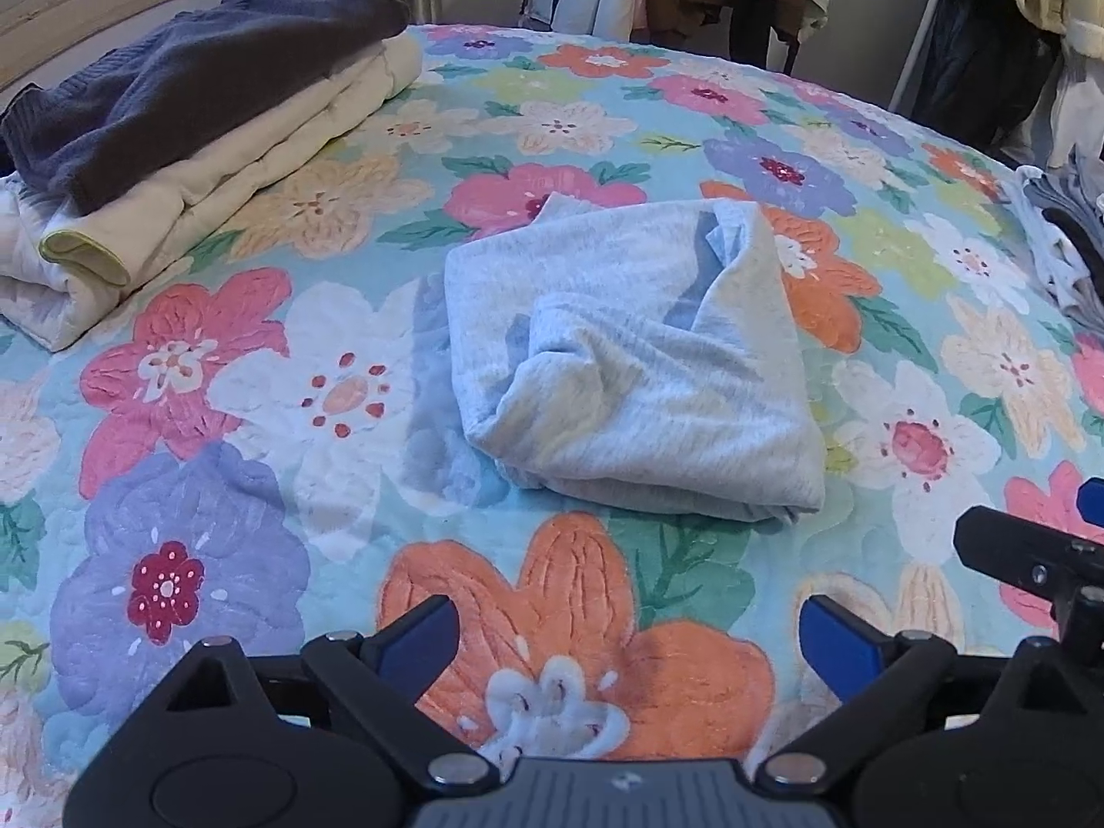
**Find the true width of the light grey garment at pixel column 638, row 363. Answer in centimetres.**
Best guess: 17.7 centimetres.

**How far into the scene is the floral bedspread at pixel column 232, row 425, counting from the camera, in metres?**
Close to 0.247 metres.

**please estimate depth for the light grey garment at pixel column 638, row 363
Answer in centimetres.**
Maybe 24.6 centimetres.

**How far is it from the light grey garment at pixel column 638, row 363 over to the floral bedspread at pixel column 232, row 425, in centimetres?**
That's roughly 21.0 centimetres.

